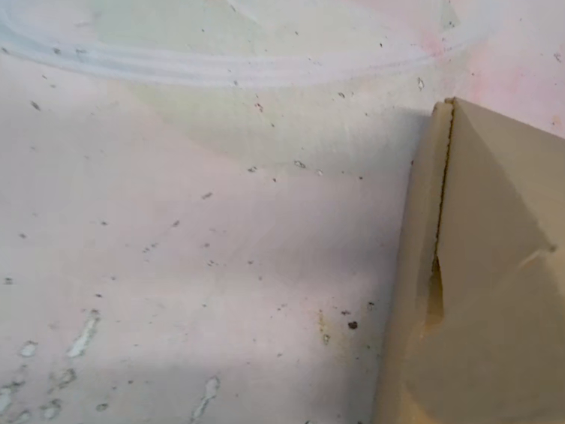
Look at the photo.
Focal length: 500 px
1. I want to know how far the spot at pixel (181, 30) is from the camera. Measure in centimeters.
27.3
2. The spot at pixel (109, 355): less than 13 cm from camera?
No.
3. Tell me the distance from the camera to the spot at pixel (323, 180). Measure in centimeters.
23.6
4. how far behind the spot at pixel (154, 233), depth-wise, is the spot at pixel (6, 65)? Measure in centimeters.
3.4
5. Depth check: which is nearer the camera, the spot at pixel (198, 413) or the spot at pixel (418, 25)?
spot at pixel (198, 413)
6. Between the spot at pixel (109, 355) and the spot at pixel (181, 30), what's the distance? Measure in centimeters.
15.3
